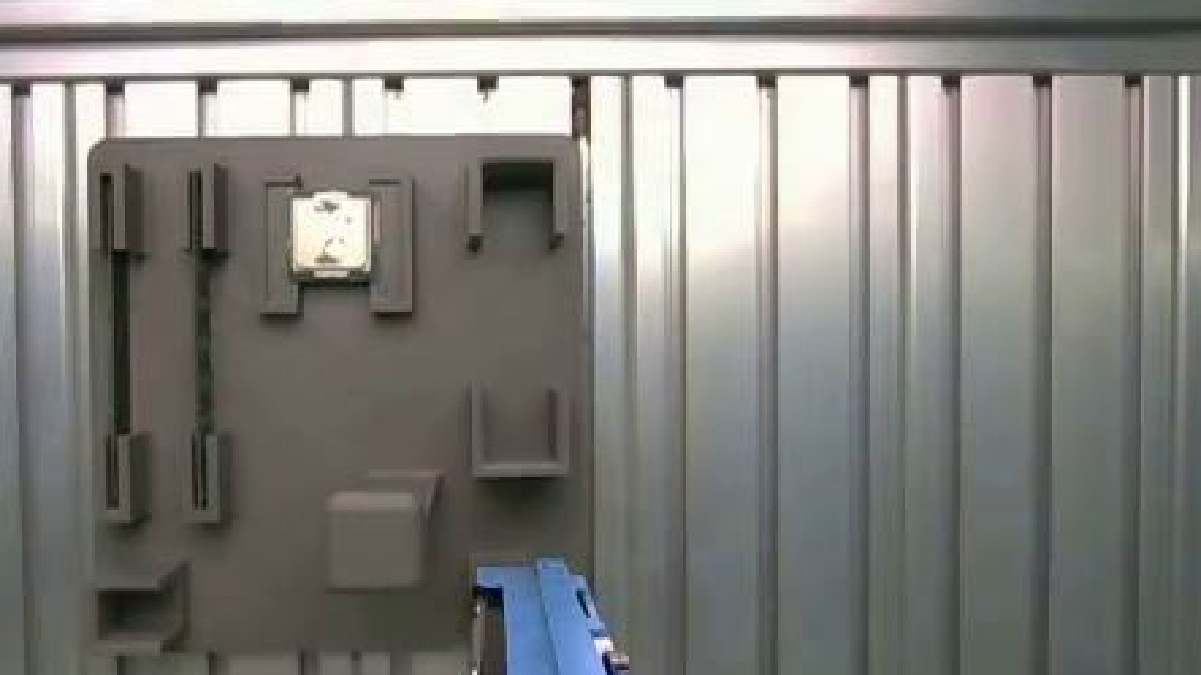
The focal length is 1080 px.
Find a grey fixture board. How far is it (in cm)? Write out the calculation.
Position in the image: (345, 359)
Edges: (338, 140), (342, 650)
Size in pixels = sqrt((342 - 338)^2 + (650 - 140)^2) = 510 px
Actual size: about 21.6 cm
Depth = focal length * actual size / size in pixels = 1080 * 21.6 / 510 = 45.7 cm
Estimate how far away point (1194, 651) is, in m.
0.47
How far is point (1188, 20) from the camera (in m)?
0.46
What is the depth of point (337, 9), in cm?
45.7
